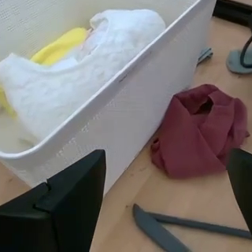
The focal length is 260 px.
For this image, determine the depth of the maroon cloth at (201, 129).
40.2cm
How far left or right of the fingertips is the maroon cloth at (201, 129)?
8.4cm to the right
